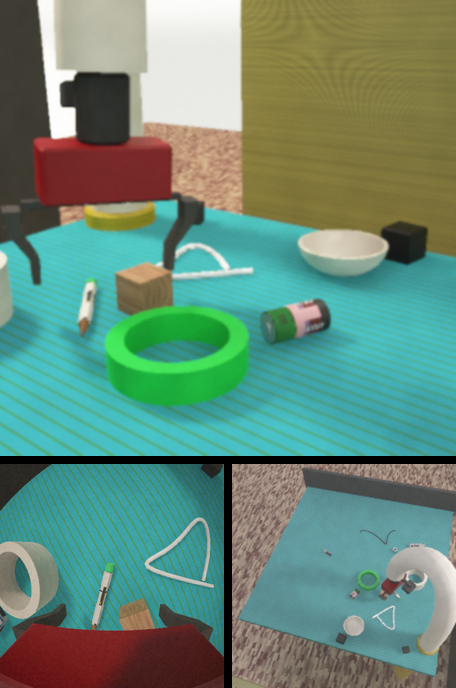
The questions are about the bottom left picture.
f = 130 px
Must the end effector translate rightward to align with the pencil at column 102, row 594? no
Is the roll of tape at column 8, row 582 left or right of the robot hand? left
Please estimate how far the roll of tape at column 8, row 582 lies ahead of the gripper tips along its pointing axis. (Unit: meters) 0.021 meters
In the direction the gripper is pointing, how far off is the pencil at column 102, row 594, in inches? 0.9 inches
